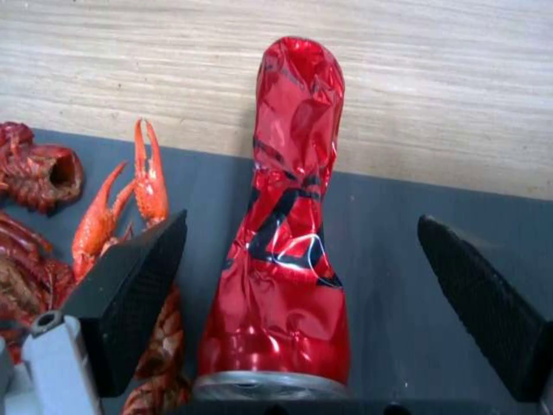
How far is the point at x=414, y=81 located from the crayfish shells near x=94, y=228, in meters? 0.244 meters
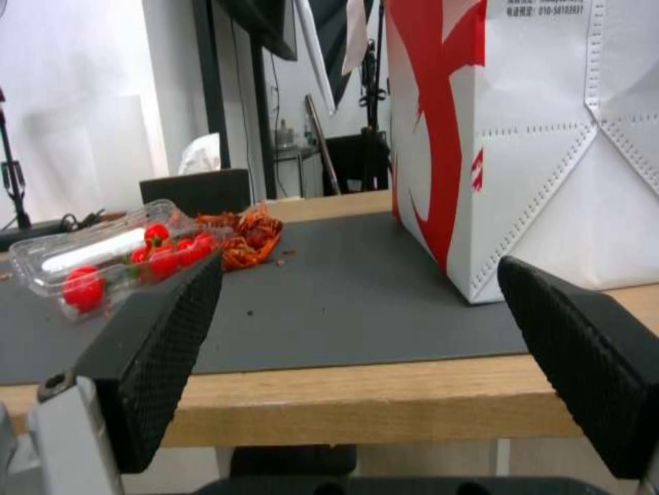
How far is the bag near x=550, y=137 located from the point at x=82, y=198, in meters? 1.078 meters
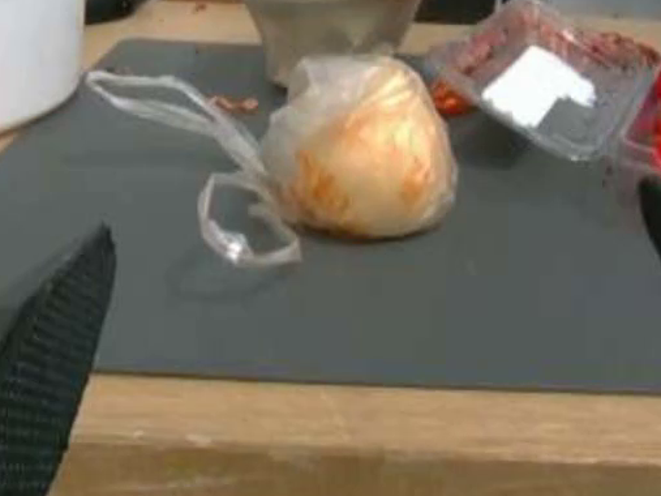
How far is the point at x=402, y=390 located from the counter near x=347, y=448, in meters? 0.029 meters
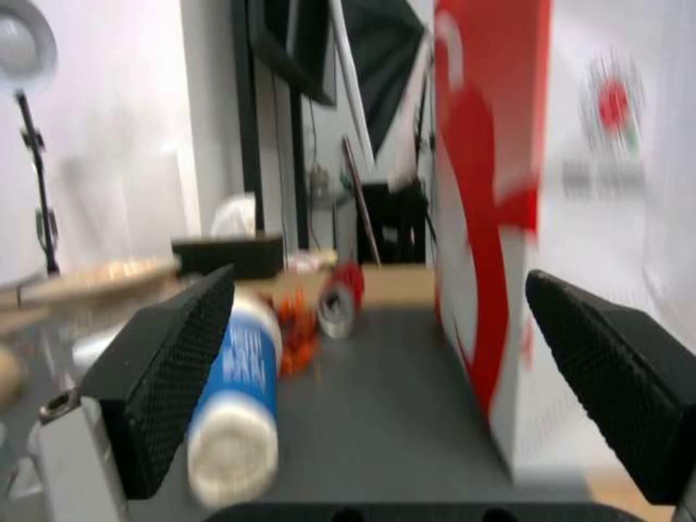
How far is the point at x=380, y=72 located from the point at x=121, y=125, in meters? 0.757 meters
